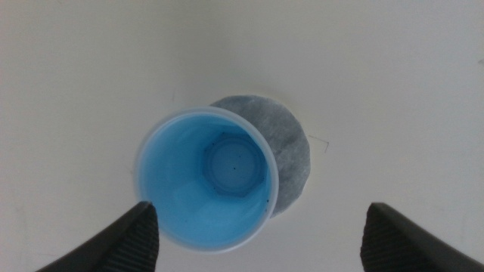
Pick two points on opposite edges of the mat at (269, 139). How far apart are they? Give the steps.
Real size ≈ 8.3 cm
Edge pixels: (245, 95), (300, 194)
Size in pixels = √((300 - 245)² + (194 - 95)²) = 113 px
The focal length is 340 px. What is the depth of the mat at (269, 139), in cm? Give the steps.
Distance = focal length · real size / size in pixels = 340 · 8.3 / 113 = 25.0 cm
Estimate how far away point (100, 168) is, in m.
0.26
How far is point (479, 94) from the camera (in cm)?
23.2
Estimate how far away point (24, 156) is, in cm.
27.6
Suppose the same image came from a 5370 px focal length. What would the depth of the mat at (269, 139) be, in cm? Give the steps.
Distance = focal length · real size / size in pixels = 5370 · 8.3 / 113 = 394.4 cm
